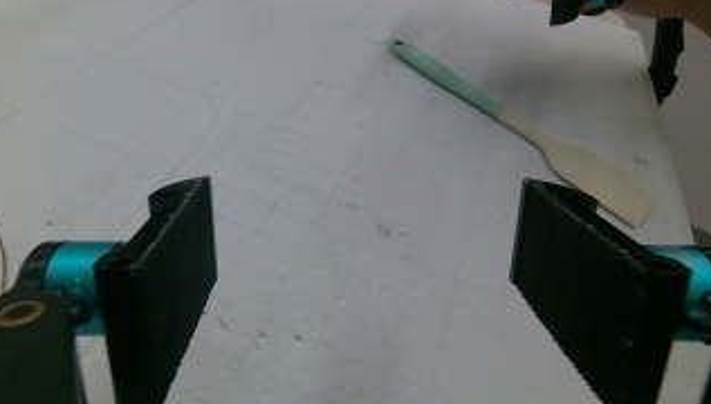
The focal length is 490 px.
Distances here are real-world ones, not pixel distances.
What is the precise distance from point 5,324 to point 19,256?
16.9 centimetres

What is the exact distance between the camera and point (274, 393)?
0.181m

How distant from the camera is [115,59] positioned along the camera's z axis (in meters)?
0.305

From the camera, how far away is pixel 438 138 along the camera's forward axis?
0.311 m

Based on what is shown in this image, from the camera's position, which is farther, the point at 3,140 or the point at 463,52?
the point at 463,52

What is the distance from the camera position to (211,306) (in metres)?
0.199

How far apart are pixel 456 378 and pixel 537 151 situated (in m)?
0.176

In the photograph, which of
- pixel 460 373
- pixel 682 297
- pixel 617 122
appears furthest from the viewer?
pixel 617 122

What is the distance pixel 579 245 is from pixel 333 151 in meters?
0.205

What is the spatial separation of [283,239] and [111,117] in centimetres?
12.9

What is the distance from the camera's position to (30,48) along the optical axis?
11.67 inches

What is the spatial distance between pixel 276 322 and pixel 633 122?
310mm

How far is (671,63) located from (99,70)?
45.1 cm

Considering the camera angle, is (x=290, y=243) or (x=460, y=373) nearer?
(x=460, y=373)

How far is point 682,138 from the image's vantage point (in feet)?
5.342

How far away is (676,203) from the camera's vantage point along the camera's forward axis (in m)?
0.312

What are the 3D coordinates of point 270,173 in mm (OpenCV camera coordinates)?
(-46, -15, 260)

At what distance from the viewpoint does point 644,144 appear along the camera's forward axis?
1.154 feet

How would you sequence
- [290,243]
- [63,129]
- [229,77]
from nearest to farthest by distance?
[290,243] < [63,129] < [229,77]

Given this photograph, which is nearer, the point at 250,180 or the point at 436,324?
the point at 436,324

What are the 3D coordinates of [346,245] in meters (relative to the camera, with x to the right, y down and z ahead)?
(-0.005, 0.021, 0.237)

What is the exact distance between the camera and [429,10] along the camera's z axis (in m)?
0.445

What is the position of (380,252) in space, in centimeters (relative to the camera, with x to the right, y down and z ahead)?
(1.1, 2.4, 23.8)
